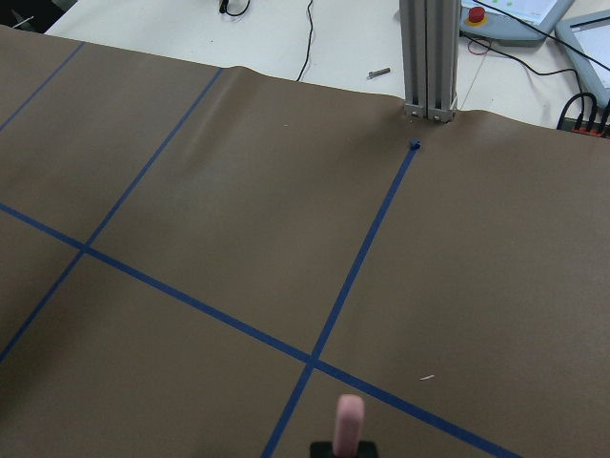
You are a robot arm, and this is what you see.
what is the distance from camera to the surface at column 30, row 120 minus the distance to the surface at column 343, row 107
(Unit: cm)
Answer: It's 19.0 cm deeper.
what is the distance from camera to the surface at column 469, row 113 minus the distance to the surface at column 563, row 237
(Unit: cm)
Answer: It's 11.8 cm deeper.
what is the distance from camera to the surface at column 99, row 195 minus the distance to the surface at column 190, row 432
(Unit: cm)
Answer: It's 23.0 cm deeper.
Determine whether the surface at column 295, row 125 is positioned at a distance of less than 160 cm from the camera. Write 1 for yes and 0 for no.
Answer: 1
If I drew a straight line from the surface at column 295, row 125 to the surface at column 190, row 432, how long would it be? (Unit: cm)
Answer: About 45.3 cm.
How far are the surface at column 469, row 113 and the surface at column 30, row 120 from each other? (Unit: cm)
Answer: About 82.2 cm, straight-line.
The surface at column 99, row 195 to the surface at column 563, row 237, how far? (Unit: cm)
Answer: Best guess: 66.9 cm.
